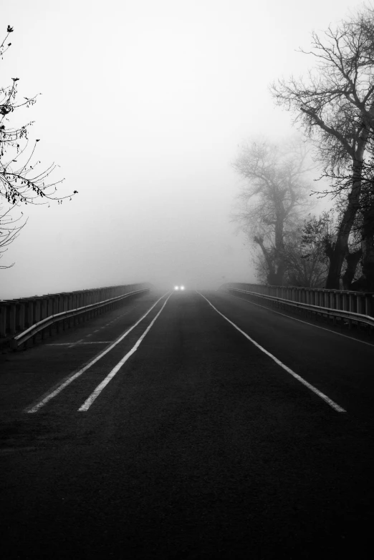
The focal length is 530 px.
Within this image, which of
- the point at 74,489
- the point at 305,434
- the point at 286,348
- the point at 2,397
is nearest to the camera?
the point at 74,489

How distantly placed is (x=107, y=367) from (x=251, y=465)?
276 inches

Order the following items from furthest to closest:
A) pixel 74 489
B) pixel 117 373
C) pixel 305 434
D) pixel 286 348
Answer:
pixel 286 348
pixel 117 373
pixel 305 434
pixel 74 489

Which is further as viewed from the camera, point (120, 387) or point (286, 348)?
point (286, 348)

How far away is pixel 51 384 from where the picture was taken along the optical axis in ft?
34.0

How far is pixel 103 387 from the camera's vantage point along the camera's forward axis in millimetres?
10039

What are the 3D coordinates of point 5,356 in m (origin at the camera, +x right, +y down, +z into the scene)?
(-4.91, 2.07, 14.21)

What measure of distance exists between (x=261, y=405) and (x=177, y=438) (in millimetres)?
2129

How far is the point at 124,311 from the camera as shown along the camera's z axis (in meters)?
33.2

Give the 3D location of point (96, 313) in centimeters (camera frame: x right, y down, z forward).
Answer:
(-508, 189, 2945)

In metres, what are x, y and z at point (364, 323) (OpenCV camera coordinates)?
(6.86, 1.69, 20.34)

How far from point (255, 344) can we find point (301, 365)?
13.1 ft

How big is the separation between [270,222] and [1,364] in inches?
1652

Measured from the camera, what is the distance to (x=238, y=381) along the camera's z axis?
10.5m

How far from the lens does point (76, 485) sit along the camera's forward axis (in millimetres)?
5211

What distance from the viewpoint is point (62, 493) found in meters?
5.00

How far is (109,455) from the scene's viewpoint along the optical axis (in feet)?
20.2

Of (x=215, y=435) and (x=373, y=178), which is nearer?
(x=215, y=435)

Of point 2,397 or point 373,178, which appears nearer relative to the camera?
point 2,397

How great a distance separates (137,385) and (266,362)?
3899 millimetres

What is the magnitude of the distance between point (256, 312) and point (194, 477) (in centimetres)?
2532

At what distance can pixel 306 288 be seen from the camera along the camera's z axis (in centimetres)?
2941

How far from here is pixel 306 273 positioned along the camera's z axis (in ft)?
143
